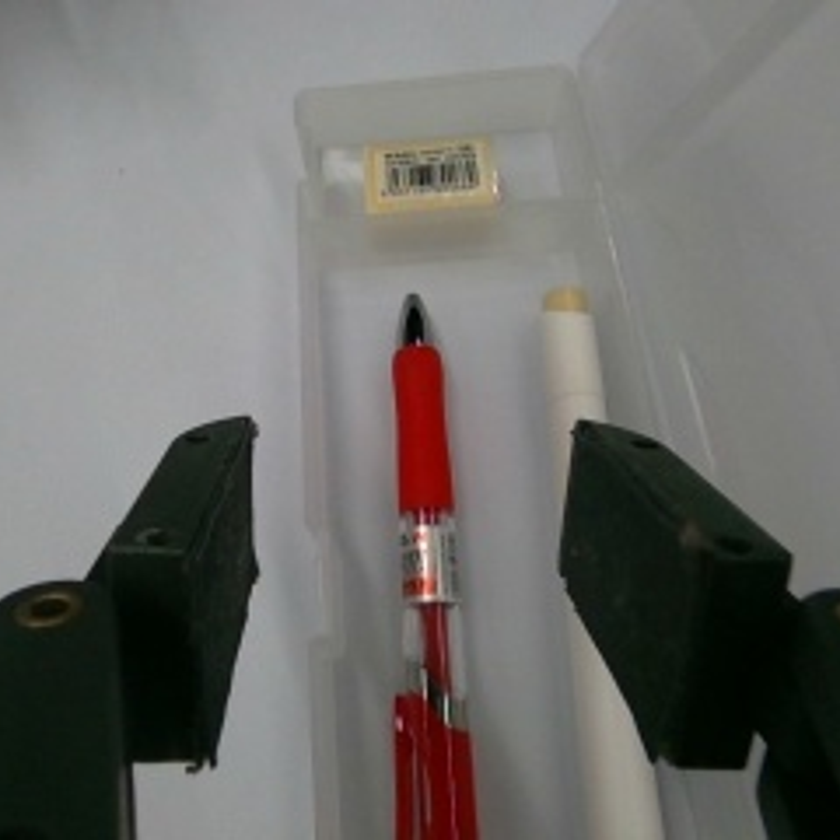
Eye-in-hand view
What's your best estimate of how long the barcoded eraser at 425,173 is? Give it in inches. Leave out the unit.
1.3

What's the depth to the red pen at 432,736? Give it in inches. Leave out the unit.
5.6

